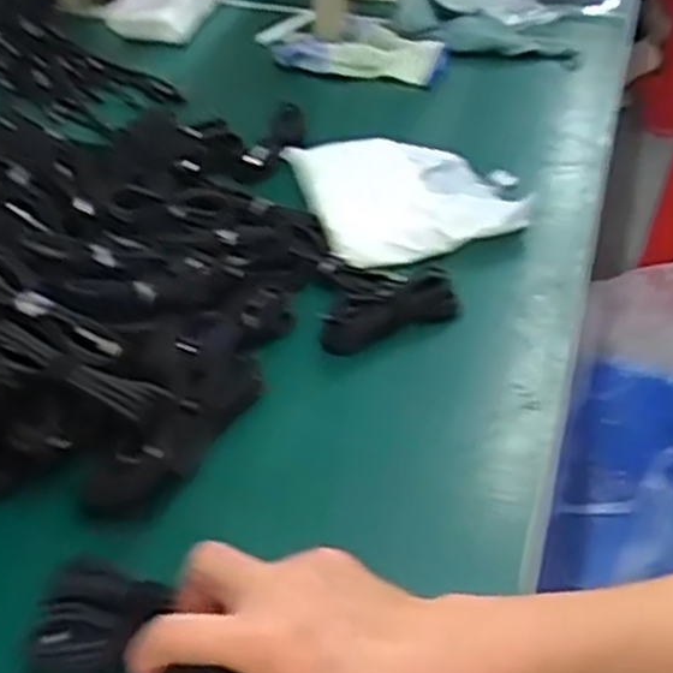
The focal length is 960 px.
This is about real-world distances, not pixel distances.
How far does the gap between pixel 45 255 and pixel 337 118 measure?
0.61 metres

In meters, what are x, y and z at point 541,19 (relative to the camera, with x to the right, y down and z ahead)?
(0.273, -0.422, 1.258)

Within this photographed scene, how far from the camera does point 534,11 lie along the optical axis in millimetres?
1261

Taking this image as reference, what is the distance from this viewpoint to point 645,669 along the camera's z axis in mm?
415

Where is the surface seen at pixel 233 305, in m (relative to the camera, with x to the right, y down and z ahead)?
(-0.072, -0.021, 0.673)

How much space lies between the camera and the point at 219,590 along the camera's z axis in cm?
43.3

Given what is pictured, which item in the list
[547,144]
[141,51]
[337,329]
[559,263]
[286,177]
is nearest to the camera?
[337,329]

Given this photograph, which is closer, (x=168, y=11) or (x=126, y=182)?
(x=126, y=182)

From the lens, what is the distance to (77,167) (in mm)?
722

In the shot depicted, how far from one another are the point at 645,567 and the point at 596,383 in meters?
0.31

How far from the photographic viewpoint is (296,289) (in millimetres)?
717

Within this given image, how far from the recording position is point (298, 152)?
892mm

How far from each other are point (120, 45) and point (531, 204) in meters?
0.53

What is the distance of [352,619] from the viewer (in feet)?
1.34

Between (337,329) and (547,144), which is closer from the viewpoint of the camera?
(337,329)

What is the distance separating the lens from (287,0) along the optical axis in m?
1.21

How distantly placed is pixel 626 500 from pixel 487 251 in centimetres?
95.3

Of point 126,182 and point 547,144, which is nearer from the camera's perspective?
point 126,182

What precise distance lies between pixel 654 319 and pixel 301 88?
871 millimetres

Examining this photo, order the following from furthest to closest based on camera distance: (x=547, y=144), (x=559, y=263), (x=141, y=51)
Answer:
(x=141, y=51)
(x=547, y=144)
(x=559, y=263)

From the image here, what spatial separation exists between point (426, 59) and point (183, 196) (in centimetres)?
48.5

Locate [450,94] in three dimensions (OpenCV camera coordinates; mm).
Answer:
(132, -282, 1108)

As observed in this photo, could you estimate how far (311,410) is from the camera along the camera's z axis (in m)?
0.70
